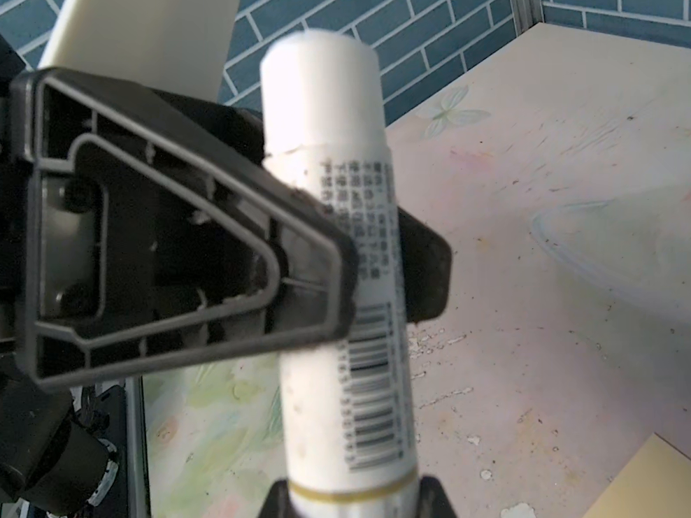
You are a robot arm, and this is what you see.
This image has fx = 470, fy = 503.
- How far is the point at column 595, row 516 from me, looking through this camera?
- 28.4 cm
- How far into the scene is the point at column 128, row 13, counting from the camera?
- 11.5 cm
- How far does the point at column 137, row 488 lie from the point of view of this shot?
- 43.1 cm
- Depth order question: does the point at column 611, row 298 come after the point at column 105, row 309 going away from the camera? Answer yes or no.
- Yes
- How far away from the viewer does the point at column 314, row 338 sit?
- 7.3 cm
